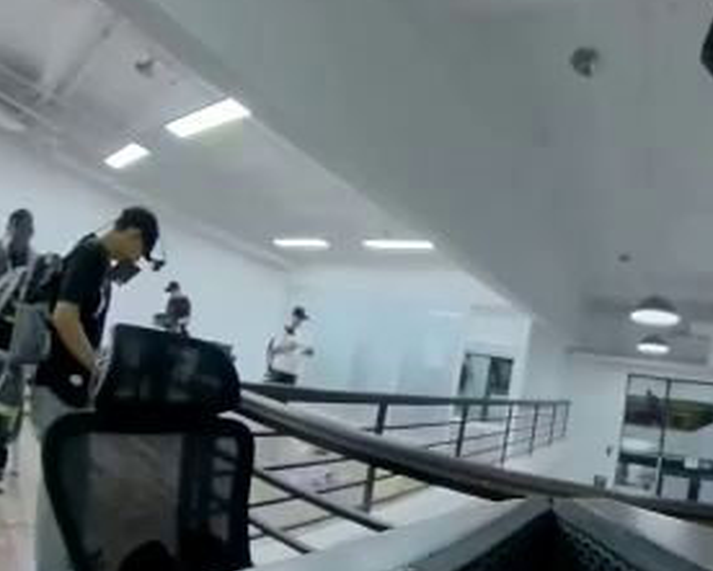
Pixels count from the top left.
Find the depth of the surface at (267, 120). Give it in centimeters. Round it. Write numbers in words.
=> two hundred seventeen centimetres
Find the depth of the surface at (528, 153). Give it in centimeters. Round it. Write numbers in words.
=> four hundred six centimetres
Find the depth of the surface at (499, 332). Give it in centimeters. Round it. Write numbers in words.
=> six hundred eleven centimetres
Find the depth of the surface at (298, 169). Give it in centimeters. Round it. Write numbers in words.
=> five hundred ninety-seven centimetres
Find the depth of the surface at (616, 425). Give it in centimeters. Round it. Write numbers in words.
=> six hundred forty-eight centimetres
